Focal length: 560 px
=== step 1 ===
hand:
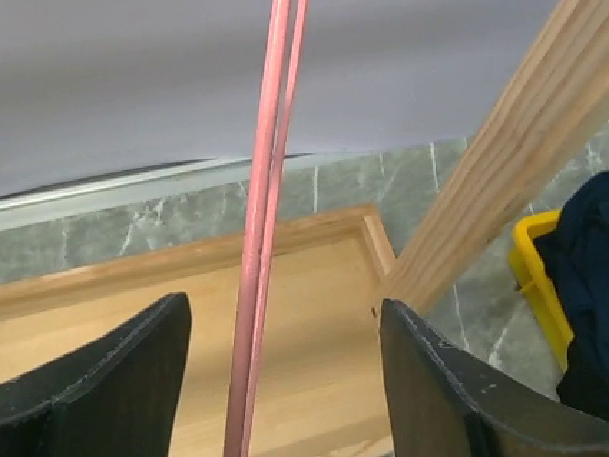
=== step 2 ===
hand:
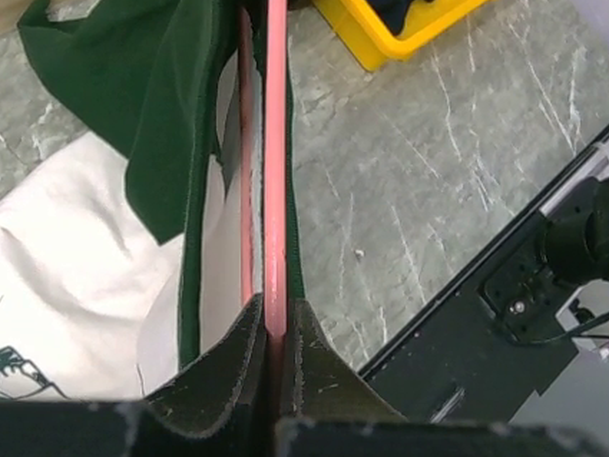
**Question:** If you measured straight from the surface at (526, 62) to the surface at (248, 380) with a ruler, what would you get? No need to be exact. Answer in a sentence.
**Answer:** A string stretched from the surface at (526, 62) to the surface at (248, 380) would measure 614 mm.

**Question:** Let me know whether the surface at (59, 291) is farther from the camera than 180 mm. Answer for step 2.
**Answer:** yes

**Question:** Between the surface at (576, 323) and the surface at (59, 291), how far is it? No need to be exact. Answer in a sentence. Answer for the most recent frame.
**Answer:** Going straight from the surface at (59, 291) to the surface at (576, 323) covers 457 mm.

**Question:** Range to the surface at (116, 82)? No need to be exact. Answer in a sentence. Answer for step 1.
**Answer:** The depth of the surface at (116, 82) is 517 mm.

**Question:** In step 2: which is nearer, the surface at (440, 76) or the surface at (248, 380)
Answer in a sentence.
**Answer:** Of the surface at (440, 76) and the surface at (248, 380), the camera is closer to the surface at (248, 380).

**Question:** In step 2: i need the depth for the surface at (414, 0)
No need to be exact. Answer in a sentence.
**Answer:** Measured from the camera, the surface at (414, 0) is 562 mm away.

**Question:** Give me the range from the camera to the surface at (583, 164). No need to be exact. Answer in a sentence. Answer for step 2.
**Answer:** Looking through the camera, the surface at (583, 164) is about 596 mm away.

